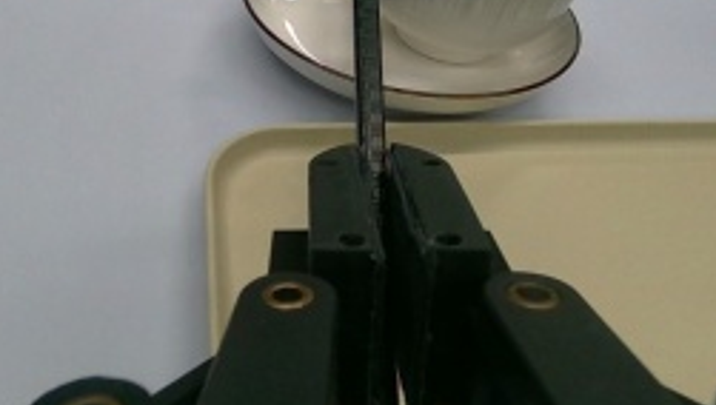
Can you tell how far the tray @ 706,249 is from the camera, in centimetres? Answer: Somewhere near 27.1 centimetres.
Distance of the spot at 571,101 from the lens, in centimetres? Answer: Somewhere near 33.8 centimetres.
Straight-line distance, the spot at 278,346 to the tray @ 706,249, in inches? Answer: Roughly 10.2 inches in a straight line.
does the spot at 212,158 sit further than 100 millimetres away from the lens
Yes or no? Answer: Yes
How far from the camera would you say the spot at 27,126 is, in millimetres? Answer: About 257 millimetres.
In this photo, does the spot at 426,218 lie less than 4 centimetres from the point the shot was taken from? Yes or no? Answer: No
